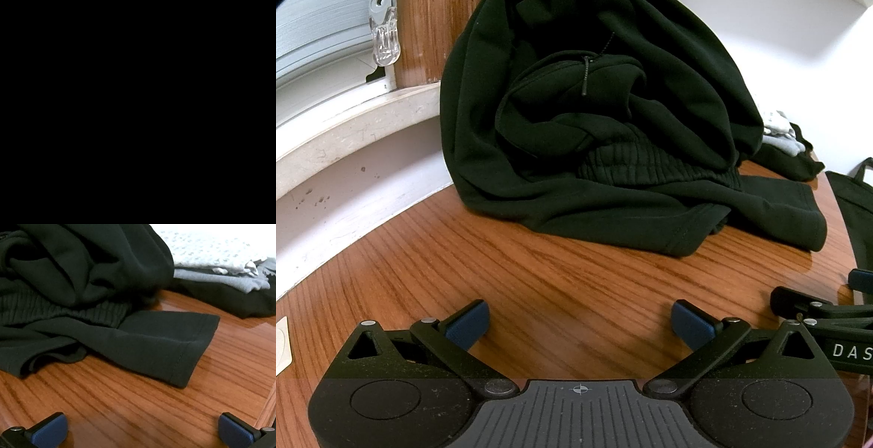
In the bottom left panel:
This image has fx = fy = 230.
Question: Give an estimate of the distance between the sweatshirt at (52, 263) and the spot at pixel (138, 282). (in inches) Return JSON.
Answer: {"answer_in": 3.5}

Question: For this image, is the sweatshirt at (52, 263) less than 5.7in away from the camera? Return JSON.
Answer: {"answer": false}

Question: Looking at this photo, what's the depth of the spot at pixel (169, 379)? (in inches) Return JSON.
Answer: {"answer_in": 6.9}

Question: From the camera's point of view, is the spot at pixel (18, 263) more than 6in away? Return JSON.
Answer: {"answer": true}

